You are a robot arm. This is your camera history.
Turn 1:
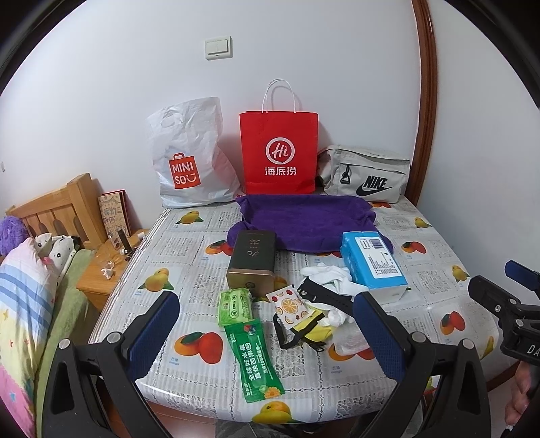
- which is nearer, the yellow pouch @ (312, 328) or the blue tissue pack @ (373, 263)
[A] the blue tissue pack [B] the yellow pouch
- B
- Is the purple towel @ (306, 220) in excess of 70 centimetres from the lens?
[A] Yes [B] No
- B
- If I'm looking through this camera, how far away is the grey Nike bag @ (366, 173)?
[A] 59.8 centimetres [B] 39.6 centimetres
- A
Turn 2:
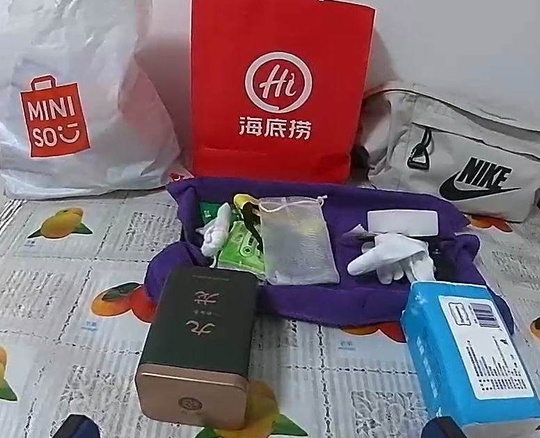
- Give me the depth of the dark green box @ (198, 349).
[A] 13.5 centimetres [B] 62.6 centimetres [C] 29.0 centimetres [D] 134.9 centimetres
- C
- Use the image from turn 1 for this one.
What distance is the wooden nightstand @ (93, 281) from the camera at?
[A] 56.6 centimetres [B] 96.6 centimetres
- A
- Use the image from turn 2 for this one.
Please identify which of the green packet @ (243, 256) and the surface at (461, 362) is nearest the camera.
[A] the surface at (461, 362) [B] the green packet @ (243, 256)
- A
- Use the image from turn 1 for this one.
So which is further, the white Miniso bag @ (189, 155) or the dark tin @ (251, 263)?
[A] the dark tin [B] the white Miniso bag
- B
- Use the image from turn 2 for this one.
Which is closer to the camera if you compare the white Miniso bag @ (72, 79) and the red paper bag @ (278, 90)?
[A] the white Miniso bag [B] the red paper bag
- A
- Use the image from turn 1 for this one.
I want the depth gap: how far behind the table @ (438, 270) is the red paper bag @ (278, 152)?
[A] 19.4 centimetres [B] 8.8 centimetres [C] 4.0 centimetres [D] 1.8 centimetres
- A
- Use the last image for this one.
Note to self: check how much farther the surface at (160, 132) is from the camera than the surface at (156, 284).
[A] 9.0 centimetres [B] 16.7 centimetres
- B
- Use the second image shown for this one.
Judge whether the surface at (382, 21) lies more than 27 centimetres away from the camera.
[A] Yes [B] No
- A
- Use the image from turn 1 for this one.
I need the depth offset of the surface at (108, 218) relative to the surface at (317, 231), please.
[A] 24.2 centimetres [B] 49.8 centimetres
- A
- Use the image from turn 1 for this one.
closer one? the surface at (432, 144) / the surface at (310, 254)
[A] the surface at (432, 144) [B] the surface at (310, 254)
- B
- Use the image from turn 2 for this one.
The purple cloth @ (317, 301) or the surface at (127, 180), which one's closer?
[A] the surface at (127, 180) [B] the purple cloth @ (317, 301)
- B
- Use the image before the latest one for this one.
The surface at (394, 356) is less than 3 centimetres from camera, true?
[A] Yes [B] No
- B
